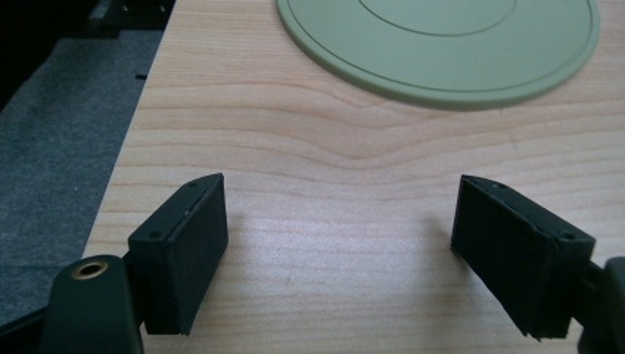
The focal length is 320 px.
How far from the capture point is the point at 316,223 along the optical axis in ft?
0.34

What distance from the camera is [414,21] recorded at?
0.15 metres

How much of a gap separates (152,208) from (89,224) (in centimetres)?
81.2

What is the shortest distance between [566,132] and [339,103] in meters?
0.09

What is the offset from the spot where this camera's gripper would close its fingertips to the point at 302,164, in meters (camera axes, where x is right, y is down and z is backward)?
(-0.013, -0.012, -0.002)

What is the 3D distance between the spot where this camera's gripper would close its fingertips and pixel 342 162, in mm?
13

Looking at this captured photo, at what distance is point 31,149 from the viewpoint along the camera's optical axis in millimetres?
856

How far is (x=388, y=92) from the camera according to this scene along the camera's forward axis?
0.424 ft

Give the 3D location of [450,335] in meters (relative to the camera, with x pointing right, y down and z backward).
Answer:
(0.038, 0.044, -0.088)

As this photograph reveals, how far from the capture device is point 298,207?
0.11 meters

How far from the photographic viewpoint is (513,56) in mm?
138

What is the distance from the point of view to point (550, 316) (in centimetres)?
6.3

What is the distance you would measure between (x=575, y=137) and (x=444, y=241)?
72 millimetres

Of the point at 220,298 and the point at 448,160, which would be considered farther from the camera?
the point at 448,160

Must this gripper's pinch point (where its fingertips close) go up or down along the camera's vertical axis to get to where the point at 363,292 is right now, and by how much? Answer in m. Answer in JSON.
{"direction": "down", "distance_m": 0.027}

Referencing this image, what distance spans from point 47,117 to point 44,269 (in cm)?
46.3

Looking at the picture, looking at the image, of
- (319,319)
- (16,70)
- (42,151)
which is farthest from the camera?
(16,70)

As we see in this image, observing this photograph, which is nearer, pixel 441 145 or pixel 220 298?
pixel 220 298

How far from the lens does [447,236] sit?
103 millimetres

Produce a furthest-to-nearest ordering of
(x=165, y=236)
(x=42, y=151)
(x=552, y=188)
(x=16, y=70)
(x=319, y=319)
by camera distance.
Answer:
(x=16, y=70) → (x=42, y=151) → (x=552, y=188) → (x=319, y=319) → (x=165, y=236)

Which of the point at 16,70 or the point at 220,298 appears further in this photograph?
the point at 16,70

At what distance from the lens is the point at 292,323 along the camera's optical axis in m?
0.09

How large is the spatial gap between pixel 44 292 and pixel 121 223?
79.7 cm

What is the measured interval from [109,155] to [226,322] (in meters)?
0.93

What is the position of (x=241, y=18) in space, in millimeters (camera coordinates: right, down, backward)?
(-35, -78, -156)

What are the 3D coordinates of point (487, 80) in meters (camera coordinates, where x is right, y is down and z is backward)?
(0.072, -0.040, -0.131)

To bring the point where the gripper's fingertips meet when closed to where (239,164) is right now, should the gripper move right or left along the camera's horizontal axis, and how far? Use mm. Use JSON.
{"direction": "left", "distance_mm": 36}
